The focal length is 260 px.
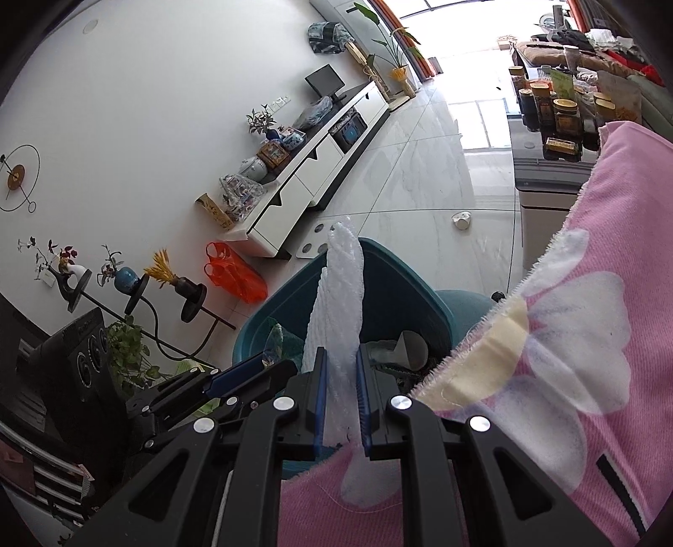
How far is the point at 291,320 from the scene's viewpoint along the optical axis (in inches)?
10.52

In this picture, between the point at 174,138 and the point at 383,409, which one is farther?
the point at 174,138

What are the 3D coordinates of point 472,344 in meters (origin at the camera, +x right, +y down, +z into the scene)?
(0.054, 0.021, 0.093)

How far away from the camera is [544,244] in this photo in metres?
0.522

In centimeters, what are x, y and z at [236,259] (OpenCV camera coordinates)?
(-56.5, -17.3, 134.0)

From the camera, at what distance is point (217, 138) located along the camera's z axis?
1.305m

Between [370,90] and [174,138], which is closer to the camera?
[174,138]

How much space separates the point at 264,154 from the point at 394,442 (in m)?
1.719

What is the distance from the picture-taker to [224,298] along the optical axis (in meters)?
1.520

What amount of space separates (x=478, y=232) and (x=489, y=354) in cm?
99.3

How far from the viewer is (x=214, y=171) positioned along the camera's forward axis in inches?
53.01

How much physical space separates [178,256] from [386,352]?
143.7 cm

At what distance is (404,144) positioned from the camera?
1572 millimetres

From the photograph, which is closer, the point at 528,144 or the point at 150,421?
the point at 150,421

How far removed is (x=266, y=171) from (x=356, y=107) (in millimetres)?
965

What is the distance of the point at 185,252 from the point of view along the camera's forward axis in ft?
4.292

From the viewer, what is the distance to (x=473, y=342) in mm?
94
